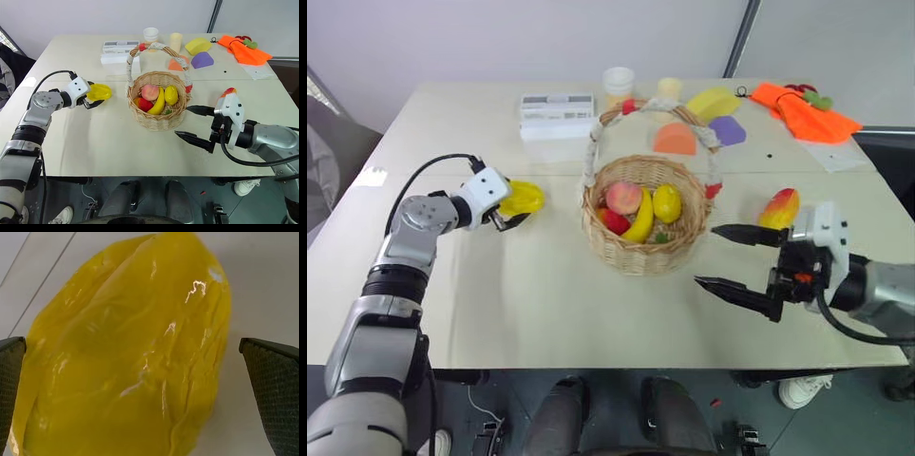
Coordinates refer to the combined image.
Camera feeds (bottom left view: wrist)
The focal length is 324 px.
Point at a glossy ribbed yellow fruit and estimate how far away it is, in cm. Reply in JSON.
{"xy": [124, 374], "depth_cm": 8.5}
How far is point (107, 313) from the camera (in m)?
0.090
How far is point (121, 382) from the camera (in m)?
0.085
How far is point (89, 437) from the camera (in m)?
0.086
